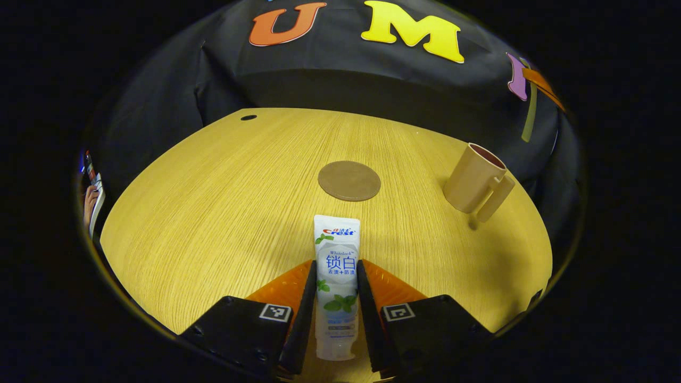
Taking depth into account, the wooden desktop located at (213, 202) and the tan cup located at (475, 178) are 42cm apart.
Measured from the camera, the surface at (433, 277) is 17cm away.
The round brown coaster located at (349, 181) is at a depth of 28cm.
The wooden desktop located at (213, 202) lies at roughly 21cm from the camera.
